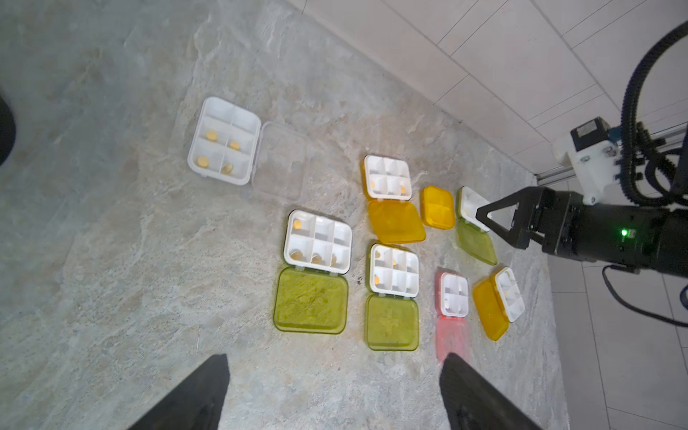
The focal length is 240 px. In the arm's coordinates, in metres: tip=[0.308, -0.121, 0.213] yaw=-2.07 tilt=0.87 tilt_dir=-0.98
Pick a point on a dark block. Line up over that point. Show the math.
Dark block: at (590, 130)
Going straight down, the gripper lands at: (245, 322)
Gap right in the image ≈ 0.320 m
Gap up in the image ≈ 0.194 m
Image right, in the arm's axes = (cos(yaw), sin(yaw)) = (cos(-2.07), sin(-2.07)) = (-0.479, -0.878)
Image up, in the arm's axes = (-sin(yaw), cos(yaw)) = (0.878, -0.479)
Move = gap right × image right + gap up × image up = 0.320 × (-0.479, -0.878) + 0.194 × (0.878, -0.479) = (0.017, -0.374) m
Target = tip + move = (0.308, -0.121) + (0.017, -0.374) = (0.325, -0.495) m
Length of the move = √(0.017² + (-0.374)²) = 0.374 m
Lined up before the move (within 0.02 m)? 0.374 ≥ 0.02, so no
